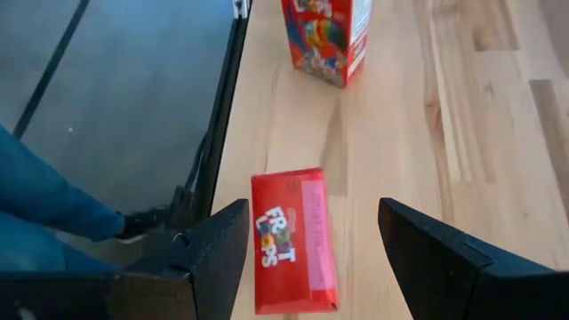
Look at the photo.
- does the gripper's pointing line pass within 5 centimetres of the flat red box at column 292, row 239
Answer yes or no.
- Yes.
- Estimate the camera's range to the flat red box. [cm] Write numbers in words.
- Fourteen centimetres.
